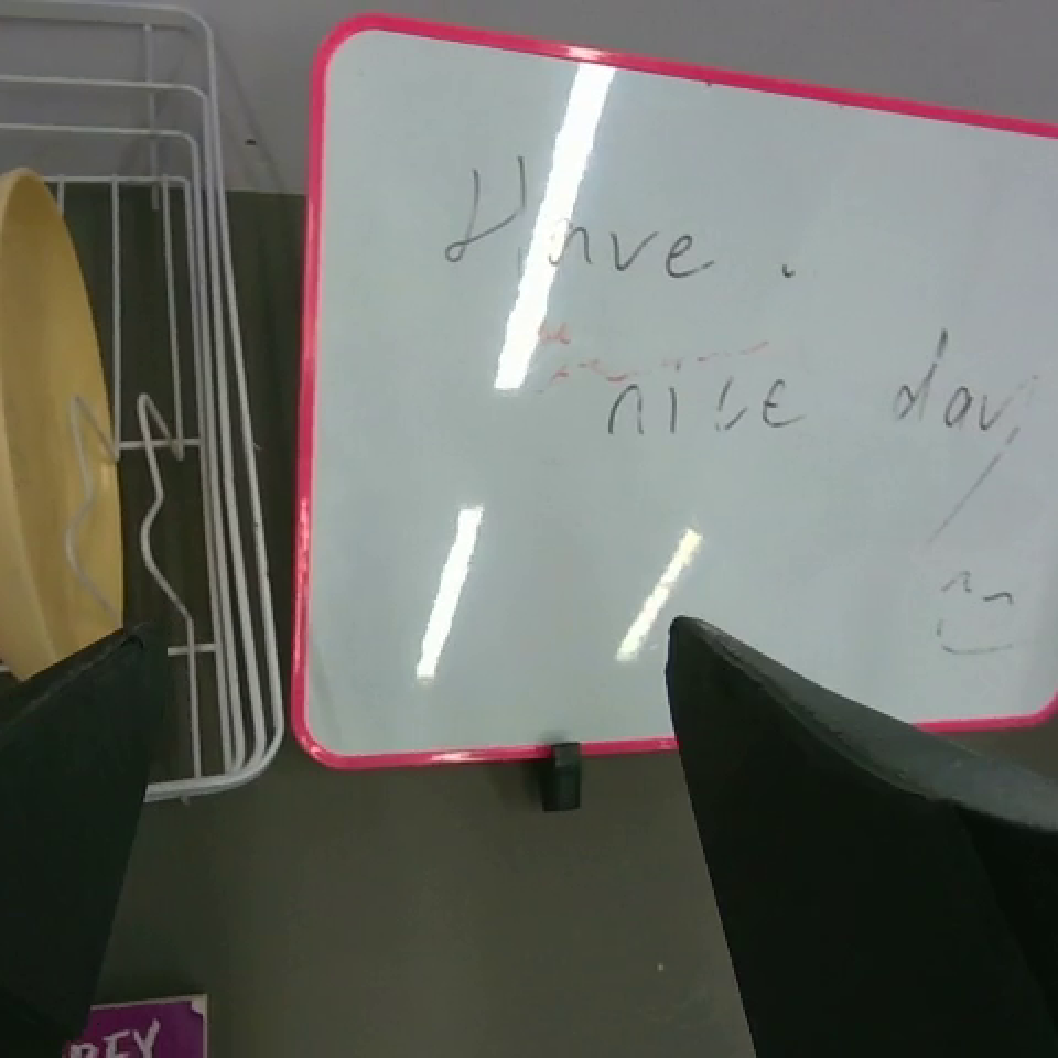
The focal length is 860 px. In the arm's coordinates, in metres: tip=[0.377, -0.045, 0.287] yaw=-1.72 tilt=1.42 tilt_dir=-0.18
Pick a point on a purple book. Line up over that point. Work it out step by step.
Purple book: pixel (155, 1026)
Spot straight below the gripper: (299, 884)
Gap right in the picture ~ -0.051 m
Gap up in the picture ~ -0.055 m
Picture right, in the arm's axes = (cos(yaw), sin(yaw)) = (cos(-1.72), sin(-1.72)) = (-0.149, -0.989)
Picture up, in the arm's axes = (-sin(yaw), cos(yaw)) = (0.989, -0.149)
Move = gap right * picture right + gap up * picture up = -0.051 * (-0.149, -0.989) + (-0.055) * (0.989, -0.149) = (-0.047, 0.059) m
New position = tip + move = (0.377, -0.045) + (-0.047, 0.059) = (0.330, 0.014) m
Distance to move = sqrt((-0.047)**2 + 0.059**2) = 0.075 m
Lined up before moving (within 0.02 m)? 0.075 >= 0.02, so no
